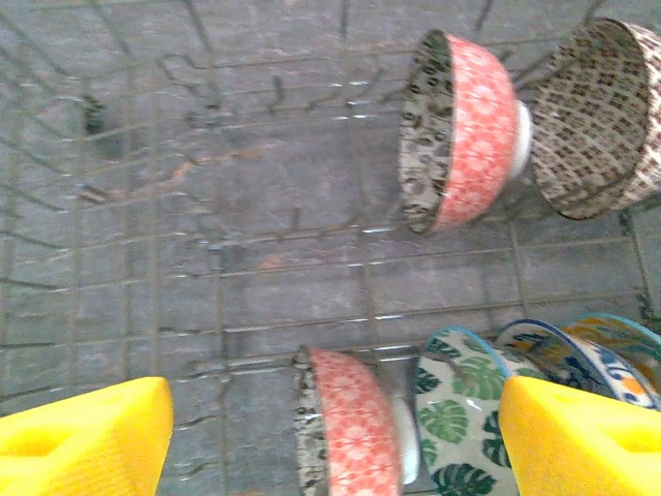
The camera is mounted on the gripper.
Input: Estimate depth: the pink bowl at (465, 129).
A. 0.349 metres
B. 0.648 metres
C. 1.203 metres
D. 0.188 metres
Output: D.
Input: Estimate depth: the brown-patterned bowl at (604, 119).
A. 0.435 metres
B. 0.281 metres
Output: B.
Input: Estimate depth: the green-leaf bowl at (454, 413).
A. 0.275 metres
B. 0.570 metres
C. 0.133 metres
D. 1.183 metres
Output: A.
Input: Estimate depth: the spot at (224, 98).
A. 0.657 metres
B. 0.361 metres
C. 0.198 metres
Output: B.
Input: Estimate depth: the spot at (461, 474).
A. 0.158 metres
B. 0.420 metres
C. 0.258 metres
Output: C.
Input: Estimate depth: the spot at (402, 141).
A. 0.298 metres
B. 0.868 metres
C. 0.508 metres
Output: A.
